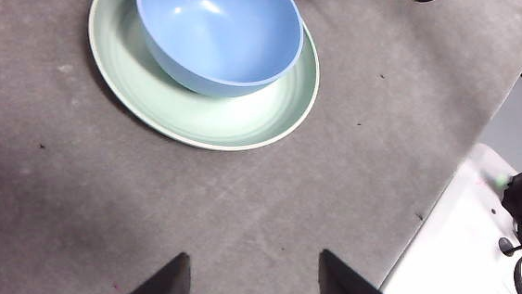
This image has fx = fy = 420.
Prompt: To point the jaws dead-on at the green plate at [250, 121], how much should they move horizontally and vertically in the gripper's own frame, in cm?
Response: 0.6cm to the left; 2.4cm down

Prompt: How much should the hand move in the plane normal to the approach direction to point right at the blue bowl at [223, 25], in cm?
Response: 3.2cm to the left; 5.3cm up

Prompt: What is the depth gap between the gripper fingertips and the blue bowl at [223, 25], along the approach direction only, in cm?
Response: approximately 31.6cm

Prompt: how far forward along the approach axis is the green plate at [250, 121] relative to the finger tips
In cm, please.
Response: approximately 25.7cm

